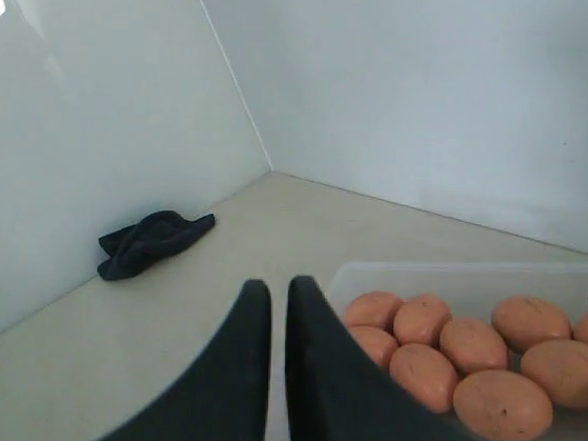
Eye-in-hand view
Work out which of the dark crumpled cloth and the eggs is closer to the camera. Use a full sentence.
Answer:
Between the dark crumpled cloth and the eggs, the one that comes first in depth is the eggs.
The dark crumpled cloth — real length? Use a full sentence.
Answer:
At its longest, the dark crumpled cloth measures roughly 8.4 inches.
